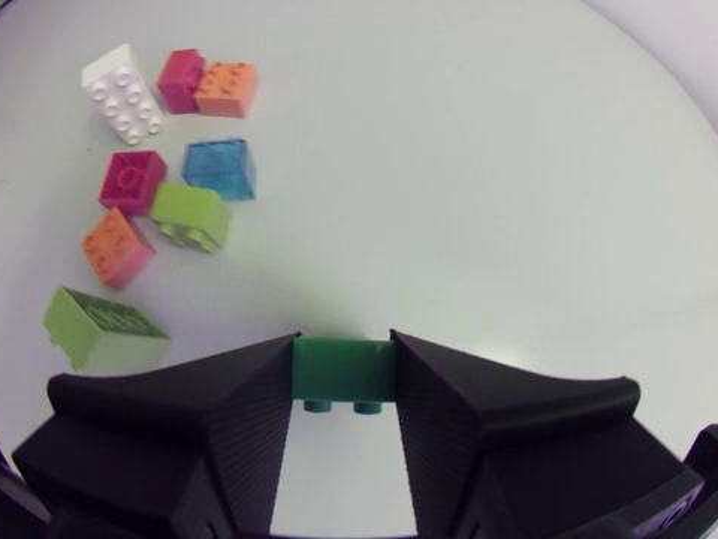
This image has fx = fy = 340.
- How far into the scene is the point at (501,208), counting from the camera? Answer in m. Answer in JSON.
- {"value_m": 0.189}
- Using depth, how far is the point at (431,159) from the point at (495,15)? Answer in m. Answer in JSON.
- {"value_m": 0.204}
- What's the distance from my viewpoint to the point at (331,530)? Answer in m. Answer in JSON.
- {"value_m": 0.139}
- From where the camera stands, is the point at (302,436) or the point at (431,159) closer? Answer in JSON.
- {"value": "point at (302,436)"}
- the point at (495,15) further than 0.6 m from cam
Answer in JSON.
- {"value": false}
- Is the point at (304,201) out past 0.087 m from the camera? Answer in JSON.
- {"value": true}
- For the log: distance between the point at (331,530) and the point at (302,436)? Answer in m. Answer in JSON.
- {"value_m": 0.058}
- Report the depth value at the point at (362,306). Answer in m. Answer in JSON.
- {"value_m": 0.168}
